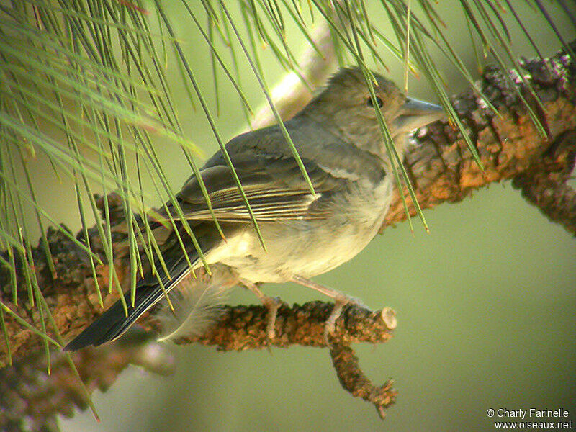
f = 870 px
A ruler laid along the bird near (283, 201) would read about 148 millimetres.
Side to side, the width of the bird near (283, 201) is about 67 millimetres.
